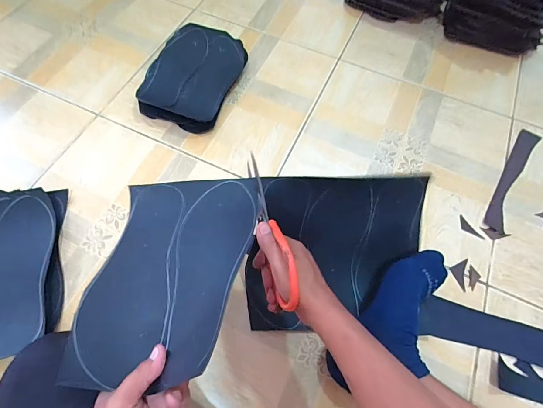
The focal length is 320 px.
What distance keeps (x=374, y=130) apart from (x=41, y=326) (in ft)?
2.243

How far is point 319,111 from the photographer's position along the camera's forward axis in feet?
2.272

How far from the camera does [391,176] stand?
49.6 cm

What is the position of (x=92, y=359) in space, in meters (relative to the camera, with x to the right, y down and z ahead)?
(-0.178, 0.154, 0.305)

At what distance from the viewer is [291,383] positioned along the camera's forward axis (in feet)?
1.515

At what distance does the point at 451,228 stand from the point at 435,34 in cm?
54.4

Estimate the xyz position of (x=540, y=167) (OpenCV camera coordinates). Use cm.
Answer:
(53.3, -7.4, 68.1)

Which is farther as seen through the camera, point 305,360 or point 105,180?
point 105,180

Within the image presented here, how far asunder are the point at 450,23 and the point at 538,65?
229 millimetres

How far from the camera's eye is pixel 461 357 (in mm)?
507

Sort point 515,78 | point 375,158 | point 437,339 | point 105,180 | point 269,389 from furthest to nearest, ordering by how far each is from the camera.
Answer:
point 515,78
point 375,158
point 105,180
point 437,339
point 269,389

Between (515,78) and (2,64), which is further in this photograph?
(515,78)

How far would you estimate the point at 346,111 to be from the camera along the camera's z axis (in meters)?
0.703

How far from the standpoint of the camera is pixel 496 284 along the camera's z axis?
1.856ft

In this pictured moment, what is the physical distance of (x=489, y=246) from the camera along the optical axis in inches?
23.42

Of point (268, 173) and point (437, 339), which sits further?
point (268, 173)

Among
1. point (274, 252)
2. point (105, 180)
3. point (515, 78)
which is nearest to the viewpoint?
point (274, 252)

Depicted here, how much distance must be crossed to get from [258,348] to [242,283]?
0.326 feet

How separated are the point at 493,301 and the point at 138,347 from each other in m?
0.544

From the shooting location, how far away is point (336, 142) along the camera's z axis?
2.197ft

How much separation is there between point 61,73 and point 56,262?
1.471 feet

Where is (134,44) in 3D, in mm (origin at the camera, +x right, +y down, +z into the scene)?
(-335, -389, 758)

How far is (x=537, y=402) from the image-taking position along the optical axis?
0.487 m
